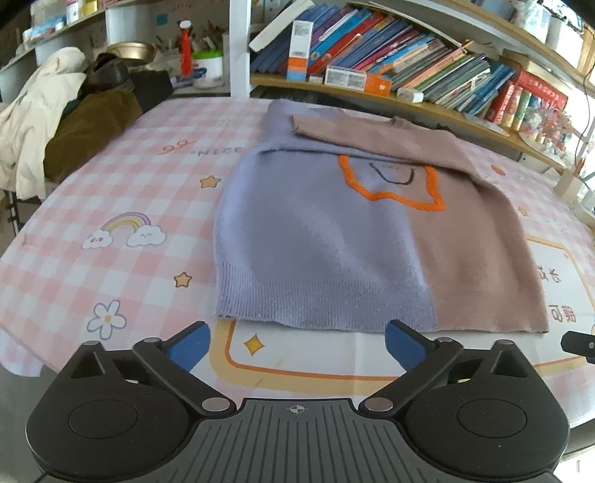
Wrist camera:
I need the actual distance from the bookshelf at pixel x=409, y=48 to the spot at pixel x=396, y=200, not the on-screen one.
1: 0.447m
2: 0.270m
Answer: 1
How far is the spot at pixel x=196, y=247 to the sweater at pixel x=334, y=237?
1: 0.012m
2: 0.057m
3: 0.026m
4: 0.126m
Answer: 4
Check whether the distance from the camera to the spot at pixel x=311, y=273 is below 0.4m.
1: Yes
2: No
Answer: 1
